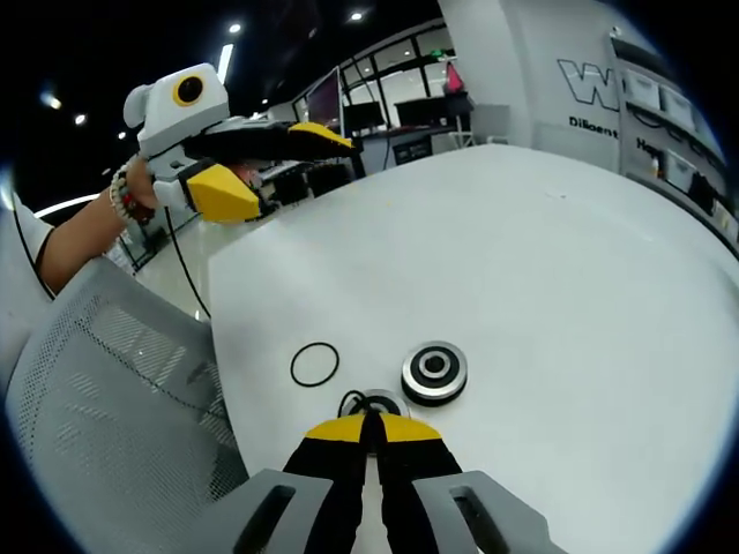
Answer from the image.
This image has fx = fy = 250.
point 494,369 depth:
0.151 m
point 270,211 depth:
3.311 m
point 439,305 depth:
0.210 m
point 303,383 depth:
0.177 m
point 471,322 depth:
0.188 m
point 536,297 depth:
0.189 m
